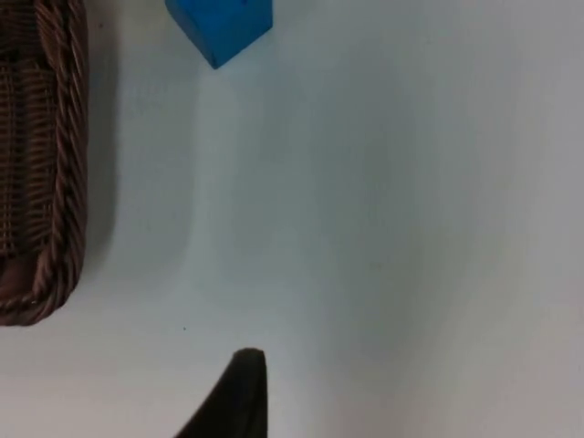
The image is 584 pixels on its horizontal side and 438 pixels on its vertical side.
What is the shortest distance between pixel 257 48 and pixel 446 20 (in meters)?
0.125

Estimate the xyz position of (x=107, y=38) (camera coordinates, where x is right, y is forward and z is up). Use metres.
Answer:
(-0.120, 0.367, 0.129)

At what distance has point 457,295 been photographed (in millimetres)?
344

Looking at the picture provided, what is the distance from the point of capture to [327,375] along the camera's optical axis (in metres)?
0.338

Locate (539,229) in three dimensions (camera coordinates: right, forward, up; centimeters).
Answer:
(15.5, 34.9, 0.3)

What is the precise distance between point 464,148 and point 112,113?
0.744ft

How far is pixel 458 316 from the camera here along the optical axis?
0.342 metres

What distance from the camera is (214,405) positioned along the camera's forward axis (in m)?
0.089

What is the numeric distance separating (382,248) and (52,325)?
209 mm

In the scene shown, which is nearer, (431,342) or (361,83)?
(431,342)

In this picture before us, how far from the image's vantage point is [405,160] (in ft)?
1.167

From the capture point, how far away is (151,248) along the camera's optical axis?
34.9 centimetres

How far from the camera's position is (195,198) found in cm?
35.3

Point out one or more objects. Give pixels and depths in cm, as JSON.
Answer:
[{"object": "blue cube", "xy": [221, 26], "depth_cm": 31.8}]

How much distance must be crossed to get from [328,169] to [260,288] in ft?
0.288

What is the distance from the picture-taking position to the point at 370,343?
1.116ft
